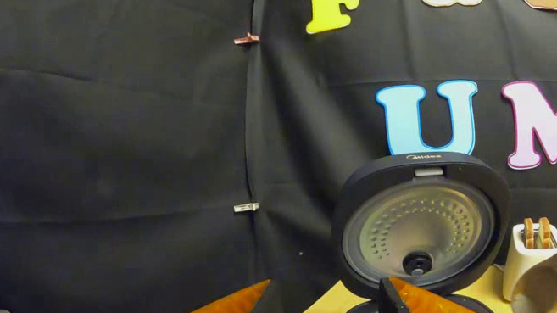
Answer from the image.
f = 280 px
Distance of pixel column 226, row 39 relative to pixel column 128, row 277 in millimetres? A rough figure will do. approximately 987 mm
Could you estimate how far pixel column 222, row 260 is from the camera in millimetres? A rough figure will do. approximately 875 mm
When you look at this photo, can you tell me which of the two, pixel column 537, row 196 or pixel column 270, row 108, is positioned farther away from the camera that took it? pixel column 270, row 108
Judging from the image, how far is pixel column 172, row 106 from pixel column 537, row 196 in millimetres? A rough figure will do. approximately 1166 mm
I want to know how far pixel column 295, row 298 is from the camera. Measure in millimetres. A rough figure will do. approximately 958 mm
Identify whichever of pixel column 172, row 106 and pixel column 226, row 39 lies farther from the camera. pixel column 226, row 39
Measure the straight-line distance from pixel column 295, row 298 to pixel column 270, row 108. Measure in millimetres. A rough figure will do. approximately 866 mm
